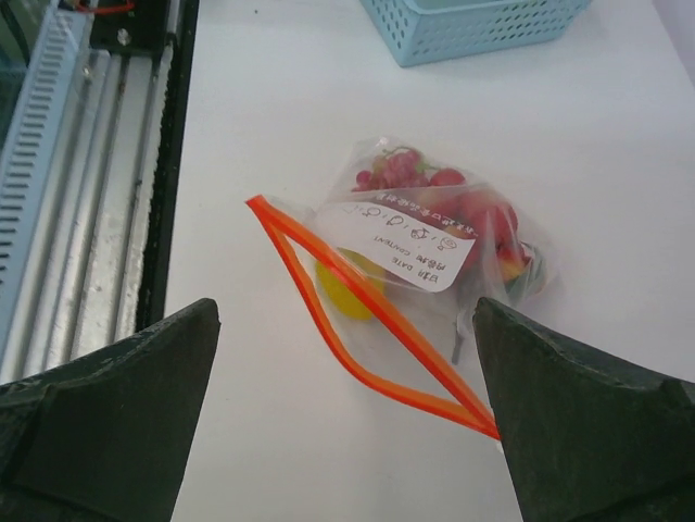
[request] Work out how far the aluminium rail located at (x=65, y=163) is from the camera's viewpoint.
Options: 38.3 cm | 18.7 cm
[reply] 38.3 cm
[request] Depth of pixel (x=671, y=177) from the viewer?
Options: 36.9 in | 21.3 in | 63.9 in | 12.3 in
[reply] 21.3 in
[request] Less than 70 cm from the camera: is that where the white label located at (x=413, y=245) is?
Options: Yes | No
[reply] Yes
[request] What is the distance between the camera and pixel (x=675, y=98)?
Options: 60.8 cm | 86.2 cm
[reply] 60.8 cm
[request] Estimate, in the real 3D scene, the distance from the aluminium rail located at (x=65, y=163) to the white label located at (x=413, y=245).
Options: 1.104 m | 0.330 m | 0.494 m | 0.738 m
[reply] 0.330 m
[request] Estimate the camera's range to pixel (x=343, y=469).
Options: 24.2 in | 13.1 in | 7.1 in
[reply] 13.1 in
